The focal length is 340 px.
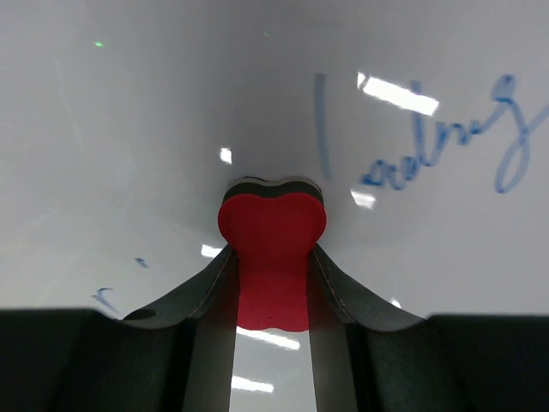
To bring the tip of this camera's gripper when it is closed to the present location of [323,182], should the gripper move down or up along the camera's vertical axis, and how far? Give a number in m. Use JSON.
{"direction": "up", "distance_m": 0.029}

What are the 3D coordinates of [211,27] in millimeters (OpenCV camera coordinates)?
(-21, -60, 109)

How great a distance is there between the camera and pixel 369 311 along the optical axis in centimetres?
7.5

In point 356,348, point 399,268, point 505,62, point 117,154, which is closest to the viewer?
point 356,348

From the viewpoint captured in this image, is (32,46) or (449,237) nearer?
(32,46)

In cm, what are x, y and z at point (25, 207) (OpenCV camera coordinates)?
(-11.4, -0.2, 15.1)

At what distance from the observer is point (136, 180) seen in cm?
14.0

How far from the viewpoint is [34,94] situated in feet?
0.406

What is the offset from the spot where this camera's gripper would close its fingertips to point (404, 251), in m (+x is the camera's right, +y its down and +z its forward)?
(0.060, 0.001, 0.002)

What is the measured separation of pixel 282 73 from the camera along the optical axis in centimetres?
11.5

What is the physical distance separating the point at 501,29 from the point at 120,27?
123mm

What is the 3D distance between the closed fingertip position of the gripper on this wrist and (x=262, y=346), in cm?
7.6

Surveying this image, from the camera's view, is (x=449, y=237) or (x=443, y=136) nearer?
(x=443, y=136)

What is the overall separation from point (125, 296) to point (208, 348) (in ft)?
0.380

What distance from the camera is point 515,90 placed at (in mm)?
113

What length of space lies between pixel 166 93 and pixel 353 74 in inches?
2.63

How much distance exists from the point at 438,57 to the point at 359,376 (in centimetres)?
10.2

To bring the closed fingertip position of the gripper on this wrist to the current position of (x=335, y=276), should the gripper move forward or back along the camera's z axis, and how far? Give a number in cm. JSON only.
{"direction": "back", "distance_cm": 4.8}

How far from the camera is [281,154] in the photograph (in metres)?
0.131

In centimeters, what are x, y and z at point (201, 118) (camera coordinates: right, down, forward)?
(-2.8, -3.5, 12.5)

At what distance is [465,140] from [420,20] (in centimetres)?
4.6

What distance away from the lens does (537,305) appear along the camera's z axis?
164mm

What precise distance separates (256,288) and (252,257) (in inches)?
0.64

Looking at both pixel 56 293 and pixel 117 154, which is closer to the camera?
pixel 117 154

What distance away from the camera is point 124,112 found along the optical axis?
4.93 inches

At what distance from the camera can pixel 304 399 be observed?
223 mm

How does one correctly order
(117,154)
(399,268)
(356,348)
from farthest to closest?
(399,268), (117,154), (356,348)
